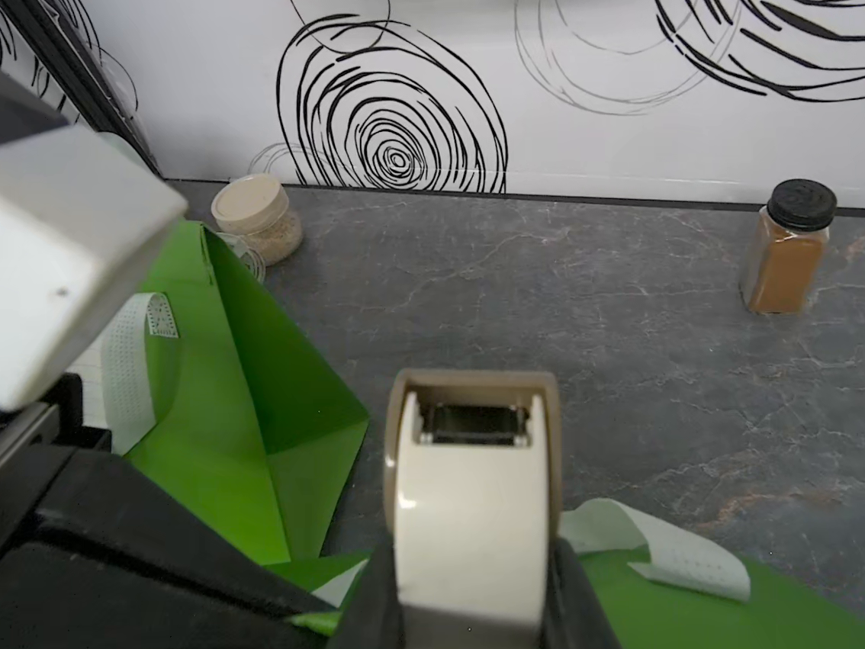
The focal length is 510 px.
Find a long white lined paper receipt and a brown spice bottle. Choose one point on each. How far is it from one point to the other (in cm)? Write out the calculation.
Long white lined paper receipt: pixel (693, 561), depth ≈ 13.4 cm
Brown spice bottle: pixel (790, 234), depth ≈ 38.3 cm
Offset in the image plane ≈ 20.8 cm
Depth offset = 38.3 − 13.4 = 24.9 cm
Total distance = √(offset in the image plane² + depth offset²) = √(20.8² + 24.9²) = 32.4 cm
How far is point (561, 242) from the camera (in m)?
0.542
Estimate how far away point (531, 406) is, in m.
0.079
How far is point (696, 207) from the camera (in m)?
0.548
